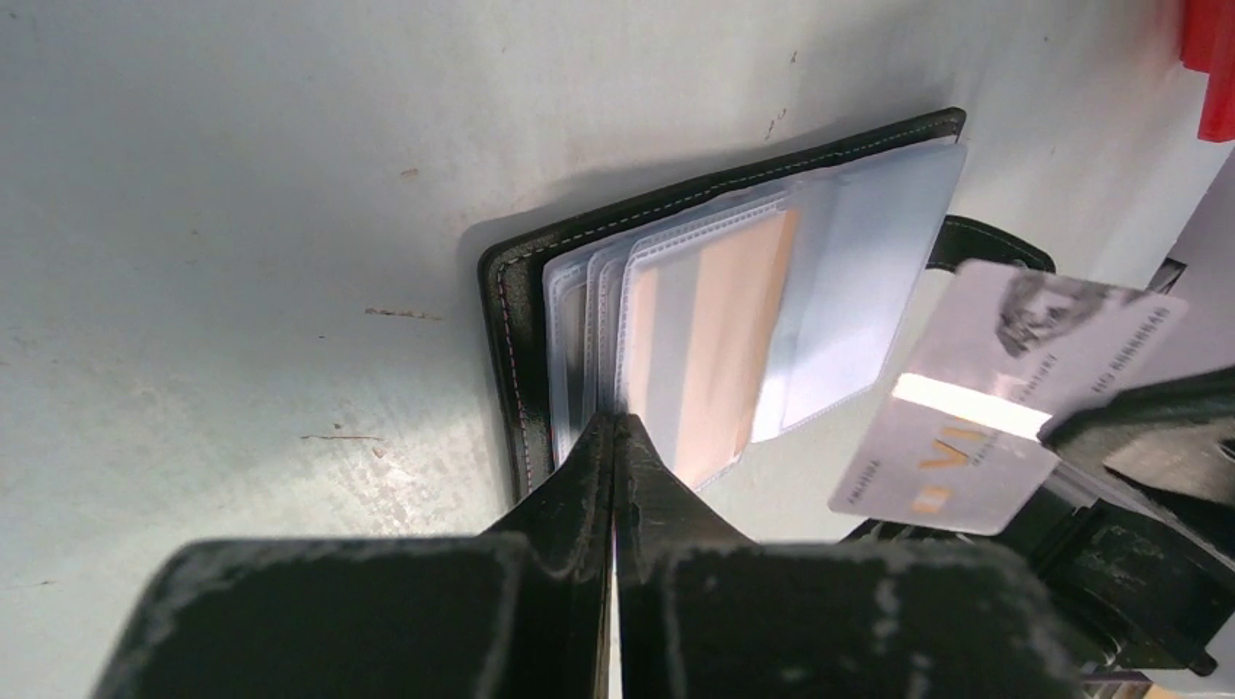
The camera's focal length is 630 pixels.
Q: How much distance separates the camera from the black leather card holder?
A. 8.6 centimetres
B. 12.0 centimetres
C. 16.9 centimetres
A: B.
